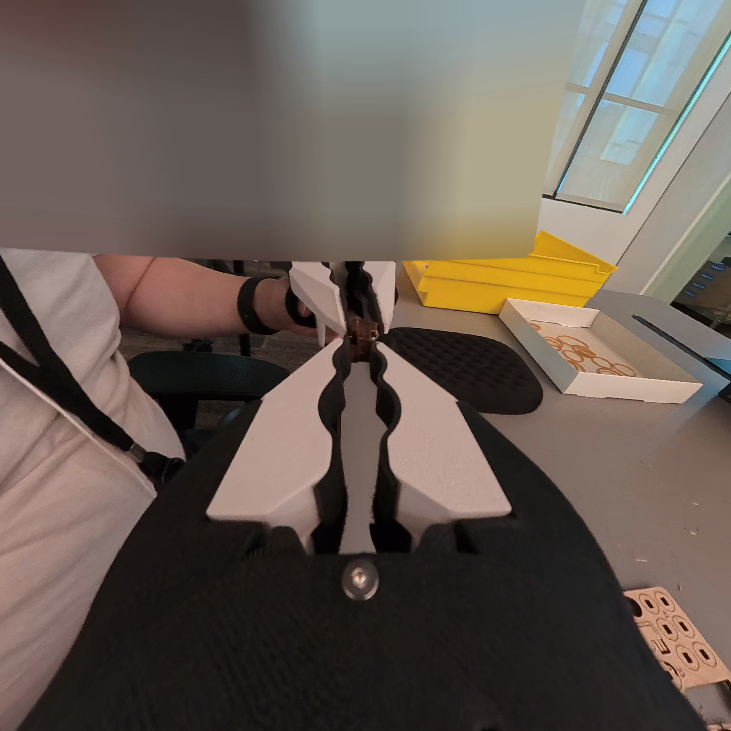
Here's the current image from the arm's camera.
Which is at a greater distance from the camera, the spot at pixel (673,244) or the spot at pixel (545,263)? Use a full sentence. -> Measured from the camera, the farther of the spot at pixel (673,244) and the spot at pixel (545,263) is the spot at pixel (673,244).
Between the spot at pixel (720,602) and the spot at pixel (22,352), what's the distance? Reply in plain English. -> Straight-line distance, the spot at pixel (720,602) to the spot at pixel (22,352): 463 mm.
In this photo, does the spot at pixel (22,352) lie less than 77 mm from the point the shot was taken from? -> no
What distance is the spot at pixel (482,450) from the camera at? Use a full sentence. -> From the lens, the spot at pixel (482,450) is about 78 mm away.
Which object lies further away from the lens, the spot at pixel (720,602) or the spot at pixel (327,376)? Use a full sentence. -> Between the spot at pixel (720,602) and the spot at pixel (327,376), the greater distance from the camera belongs to the spot at pixel (720,602).
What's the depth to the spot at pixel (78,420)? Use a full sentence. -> The camera is separated from the spot at pixel (78,420) by 197 mm.
